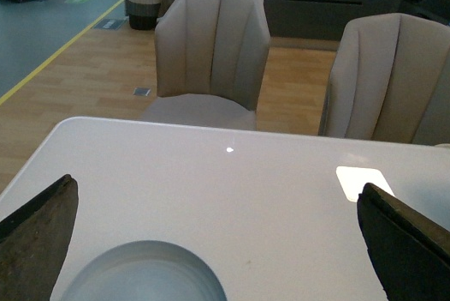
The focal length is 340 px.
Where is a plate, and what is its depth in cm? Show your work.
Location: (145, 279)
Endpoints: (74, 279), (217, 279)
Size in pixels = 217 - 74 = 143 px
True size: about 18.5 cm
Distance = focal length * true size / size in pixels = 340 * 18.5 / 143 = 44.0 cm
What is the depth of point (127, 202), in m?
0.58
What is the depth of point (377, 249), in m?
0.09
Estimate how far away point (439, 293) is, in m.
0.07
